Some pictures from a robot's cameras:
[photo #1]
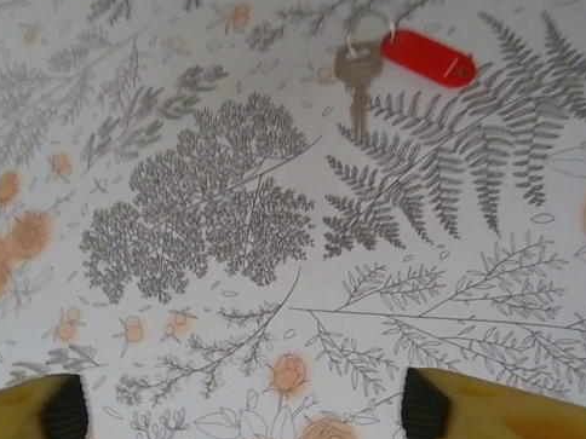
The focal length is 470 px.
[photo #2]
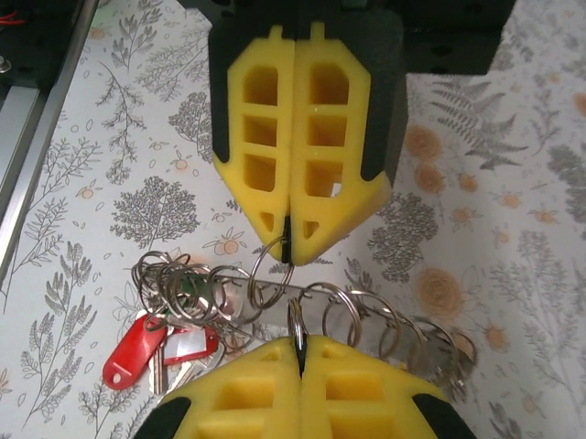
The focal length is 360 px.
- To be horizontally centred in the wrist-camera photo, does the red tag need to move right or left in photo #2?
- Right.
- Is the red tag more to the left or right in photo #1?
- Right.
